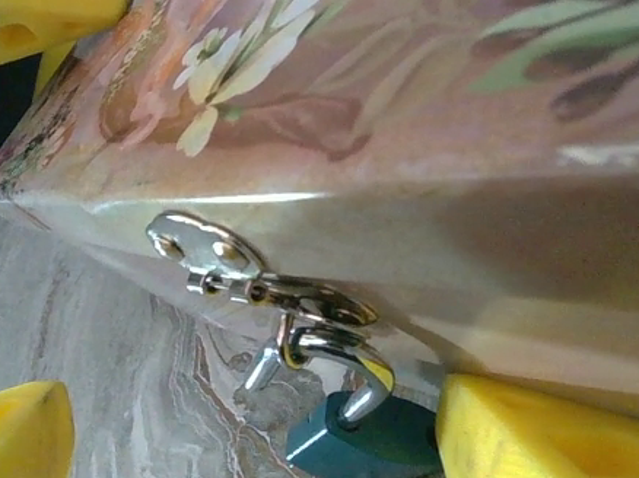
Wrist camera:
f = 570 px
In image coordinates, the gripper lies on the following side of the teal padlock at (363,435): left.
If the silver hasp at (218,255) were picked up and set down at the teal padlock at (363,435), it would have traveled across the image to the right.
The way the silver hasp at (218,255) must go, vertically in the frame, to land at the teal padlock at (363,435) is down.
